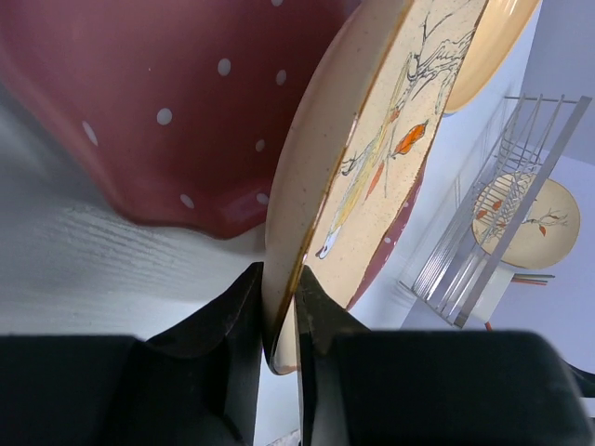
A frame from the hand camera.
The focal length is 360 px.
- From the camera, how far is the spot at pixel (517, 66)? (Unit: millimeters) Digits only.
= 561
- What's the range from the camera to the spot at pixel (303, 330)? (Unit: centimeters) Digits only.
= 8.1
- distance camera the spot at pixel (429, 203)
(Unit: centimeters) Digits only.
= 51.3
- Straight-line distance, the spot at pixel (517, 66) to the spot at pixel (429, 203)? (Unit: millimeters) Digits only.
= 273
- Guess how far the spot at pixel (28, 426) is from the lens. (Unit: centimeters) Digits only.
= 2.9
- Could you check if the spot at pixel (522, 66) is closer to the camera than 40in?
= Yes
